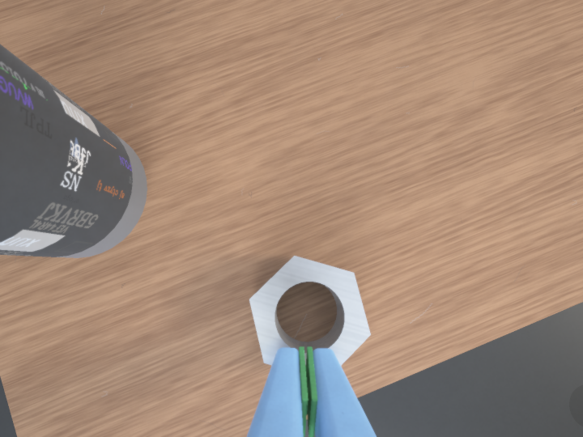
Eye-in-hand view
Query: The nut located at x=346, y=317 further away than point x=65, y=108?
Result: Yes
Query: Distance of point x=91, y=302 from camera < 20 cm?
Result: Yes
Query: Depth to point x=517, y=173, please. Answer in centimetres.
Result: 15.8 cm
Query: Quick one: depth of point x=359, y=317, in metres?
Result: 0.130 m
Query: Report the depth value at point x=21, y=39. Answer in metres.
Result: 0.164 m
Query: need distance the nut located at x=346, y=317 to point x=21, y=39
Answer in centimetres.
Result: 18.4 cm
